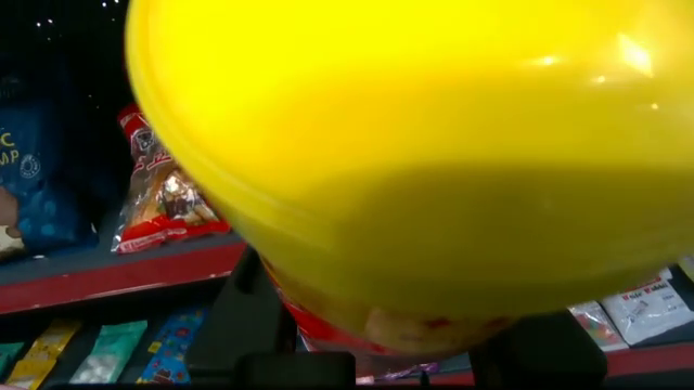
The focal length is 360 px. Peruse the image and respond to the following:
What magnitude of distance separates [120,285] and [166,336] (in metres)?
0.47

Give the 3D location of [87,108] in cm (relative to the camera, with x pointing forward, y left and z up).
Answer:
(67.1, 51.4, 18.2)

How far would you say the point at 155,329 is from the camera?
0.90m

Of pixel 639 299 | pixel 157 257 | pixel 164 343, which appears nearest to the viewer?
pixel 157 257

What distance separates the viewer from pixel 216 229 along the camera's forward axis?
47.2 centimetres

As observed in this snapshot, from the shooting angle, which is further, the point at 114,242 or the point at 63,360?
the point at 63,360

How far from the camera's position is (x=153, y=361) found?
834mm

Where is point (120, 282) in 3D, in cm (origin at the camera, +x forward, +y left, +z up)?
(48.5, 32.3, -11.2)

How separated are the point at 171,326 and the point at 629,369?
991mm

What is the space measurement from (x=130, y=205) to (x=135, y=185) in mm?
31

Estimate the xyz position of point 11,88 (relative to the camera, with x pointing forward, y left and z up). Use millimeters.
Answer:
(557, 549, 184)

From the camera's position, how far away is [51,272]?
0.51 metres

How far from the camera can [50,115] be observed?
58.1 centimetres

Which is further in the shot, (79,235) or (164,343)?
(164,343)

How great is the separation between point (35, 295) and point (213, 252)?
0.969 feet

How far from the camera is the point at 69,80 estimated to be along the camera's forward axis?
0.64 meters

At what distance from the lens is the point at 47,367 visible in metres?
0.88

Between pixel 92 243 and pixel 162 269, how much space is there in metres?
0.18

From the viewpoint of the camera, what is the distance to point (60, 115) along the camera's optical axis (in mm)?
603

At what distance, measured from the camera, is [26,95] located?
0.57 m

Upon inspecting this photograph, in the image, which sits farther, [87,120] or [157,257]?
[87,120]

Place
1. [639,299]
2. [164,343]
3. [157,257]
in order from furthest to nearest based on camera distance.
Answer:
[164,343], [639,299], [157,257]

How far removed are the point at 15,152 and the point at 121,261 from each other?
10.26 inches
